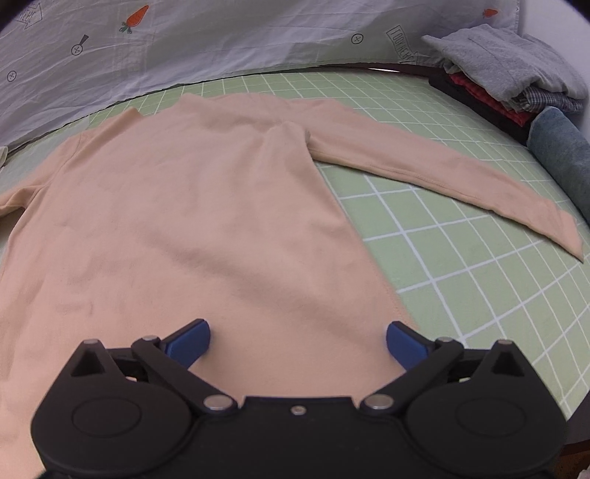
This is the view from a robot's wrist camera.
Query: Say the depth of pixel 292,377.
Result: 5.3 in
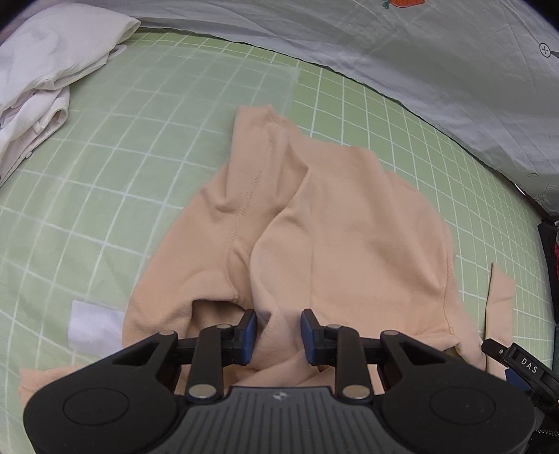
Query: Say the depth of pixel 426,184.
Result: 11.9 in
